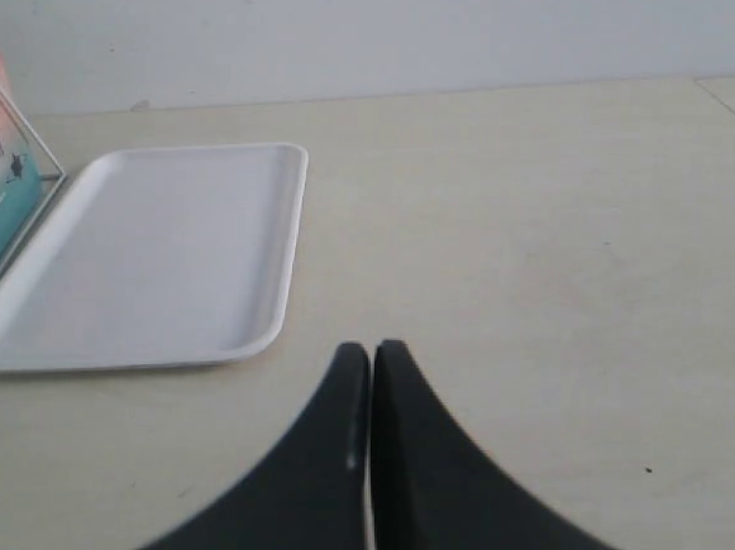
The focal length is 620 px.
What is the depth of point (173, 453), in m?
0.32
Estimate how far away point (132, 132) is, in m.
0.63
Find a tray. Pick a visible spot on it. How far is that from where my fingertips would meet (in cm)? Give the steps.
Where the fingertips would meet: pixel (373, 385), depth ≈ 12.0 cm
Tray: pixel (163, 253), depth ≈ 44.9 cm
Ahead = object depth - fingertip depth = 44.9 - 12.0 = 32.9 cm
Right of the fingertips ≈ -15.2 cm
Down from the fingertips ≈ -0.8 cm
Straight-line distance = sqrt(ahead^2 + right^2 + down^2) = sqrt(32.9^2 + (-15.2)^2 + (-0.8)^2) = 36.3 cm
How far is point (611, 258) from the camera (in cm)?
42.3
